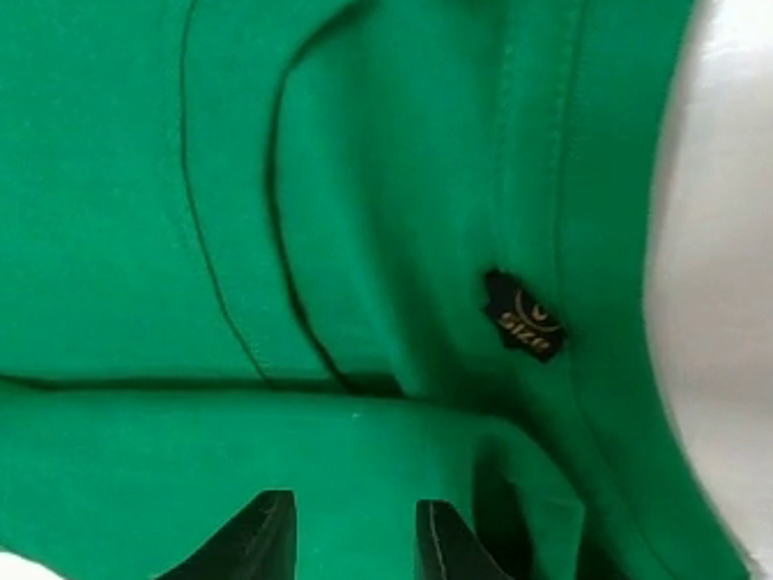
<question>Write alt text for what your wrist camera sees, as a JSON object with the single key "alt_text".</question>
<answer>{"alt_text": "Close-up of folded green fabric with a small black size tag, on a pale surface, with two dark gripper tips at the bottom edge."}</answer>
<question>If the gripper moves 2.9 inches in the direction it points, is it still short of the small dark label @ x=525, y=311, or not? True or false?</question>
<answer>false</answer>
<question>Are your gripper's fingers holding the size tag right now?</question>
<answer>No, they aren't.</answer>
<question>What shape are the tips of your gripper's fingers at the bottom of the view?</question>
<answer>Pointed, with slanted edges</answer>
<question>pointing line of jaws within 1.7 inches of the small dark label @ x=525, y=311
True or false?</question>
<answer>true</answer>
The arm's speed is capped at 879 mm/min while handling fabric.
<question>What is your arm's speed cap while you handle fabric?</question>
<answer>My arm's speed is capped at 879 mm/min while I handle fabric.</answer>
